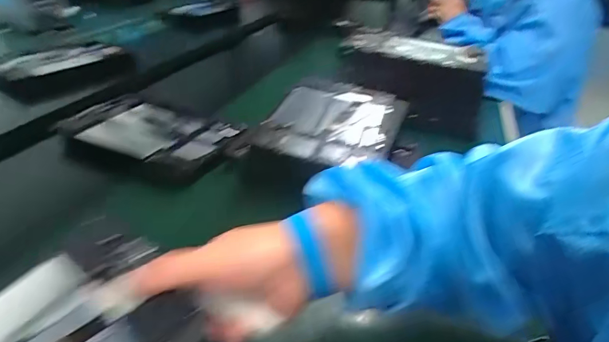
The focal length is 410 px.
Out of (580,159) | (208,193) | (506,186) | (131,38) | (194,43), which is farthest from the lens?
(194,43)

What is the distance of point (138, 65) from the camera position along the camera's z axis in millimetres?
855

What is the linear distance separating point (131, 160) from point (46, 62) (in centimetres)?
46.2

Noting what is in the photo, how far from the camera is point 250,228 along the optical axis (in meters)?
0.29

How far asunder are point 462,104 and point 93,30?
0.98 metres

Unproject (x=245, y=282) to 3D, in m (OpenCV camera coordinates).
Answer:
(-0.039, 0.073, 0.269)

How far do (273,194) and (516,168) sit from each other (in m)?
0.29

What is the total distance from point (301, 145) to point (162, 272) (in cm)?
25.7

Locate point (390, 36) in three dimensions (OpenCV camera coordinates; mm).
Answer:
(160, -251, 766)

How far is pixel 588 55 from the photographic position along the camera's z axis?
86.7 cm

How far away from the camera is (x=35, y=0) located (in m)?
1.04

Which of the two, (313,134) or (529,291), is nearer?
(529,291)

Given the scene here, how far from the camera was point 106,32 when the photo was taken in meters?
1.15

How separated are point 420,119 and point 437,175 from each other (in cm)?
38.9

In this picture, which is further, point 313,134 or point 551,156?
point 313,134

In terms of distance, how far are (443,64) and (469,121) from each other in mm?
105

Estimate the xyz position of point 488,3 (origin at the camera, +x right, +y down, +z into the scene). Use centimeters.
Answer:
(48.9, -44.7, 109.1)

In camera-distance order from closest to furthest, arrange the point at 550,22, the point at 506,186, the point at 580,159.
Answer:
the point at 580,159 → the point at 506,186 → the point at 550,22

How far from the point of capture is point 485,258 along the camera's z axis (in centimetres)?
28.2

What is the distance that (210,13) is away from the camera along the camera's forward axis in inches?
51.42

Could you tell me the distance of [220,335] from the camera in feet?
0.88

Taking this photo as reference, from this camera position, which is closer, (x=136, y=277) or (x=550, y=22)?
(x=136, y=277)

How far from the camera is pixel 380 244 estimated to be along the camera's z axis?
0.27 metres
